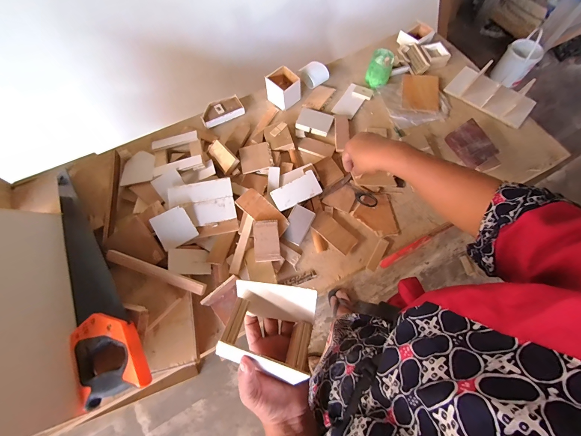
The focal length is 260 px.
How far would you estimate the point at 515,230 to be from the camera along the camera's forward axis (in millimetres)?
302

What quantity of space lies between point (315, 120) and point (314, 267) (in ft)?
1.21

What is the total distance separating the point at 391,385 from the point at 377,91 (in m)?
0.69

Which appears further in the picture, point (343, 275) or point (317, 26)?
point (317, 26)

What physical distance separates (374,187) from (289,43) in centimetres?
84.2

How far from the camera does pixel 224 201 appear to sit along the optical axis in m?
0.55

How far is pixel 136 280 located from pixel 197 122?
1.368 feet

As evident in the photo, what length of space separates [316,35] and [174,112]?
0.66 metres

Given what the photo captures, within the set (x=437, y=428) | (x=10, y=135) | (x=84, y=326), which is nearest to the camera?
(x=437, y=428)

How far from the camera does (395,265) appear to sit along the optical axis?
1380 mm

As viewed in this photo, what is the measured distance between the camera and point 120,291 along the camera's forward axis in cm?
46.0

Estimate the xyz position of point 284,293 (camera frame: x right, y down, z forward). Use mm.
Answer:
(-8, 99, 344)

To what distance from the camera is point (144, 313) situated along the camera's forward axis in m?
0.42

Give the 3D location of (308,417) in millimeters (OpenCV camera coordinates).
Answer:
(23, 255, 332)

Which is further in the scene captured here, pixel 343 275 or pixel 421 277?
pixel 421 277

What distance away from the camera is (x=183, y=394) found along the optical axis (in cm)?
120.9

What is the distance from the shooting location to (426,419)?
21.2 cm

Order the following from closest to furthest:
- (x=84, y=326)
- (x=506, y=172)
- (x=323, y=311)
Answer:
(x=84, y=326) → (x=506, y=172) → (x=323, y=311)

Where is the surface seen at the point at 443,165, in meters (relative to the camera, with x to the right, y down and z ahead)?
(0.221, -0.076, 0.376)

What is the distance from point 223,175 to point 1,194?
0.50 meters

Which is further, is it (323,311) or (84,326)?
(323,311)

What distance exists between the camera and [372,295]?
1337 mm

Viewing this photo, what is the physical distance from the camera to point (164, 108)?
0.99 meters
